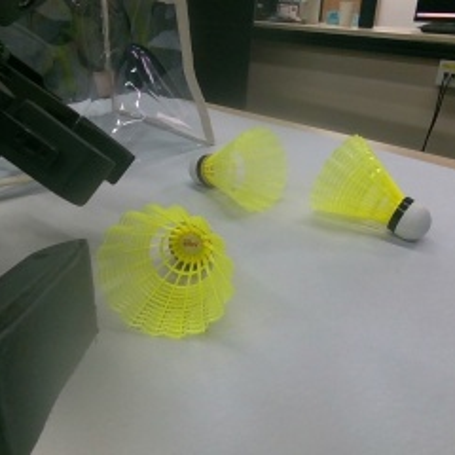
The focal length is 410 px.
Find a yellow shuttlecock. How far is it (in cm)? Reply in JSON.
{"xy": [163, 260], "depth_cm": 23.1}
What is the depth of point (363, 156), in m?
0.29
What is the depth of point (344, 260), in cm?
26.3
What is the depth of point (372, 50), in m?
1.49
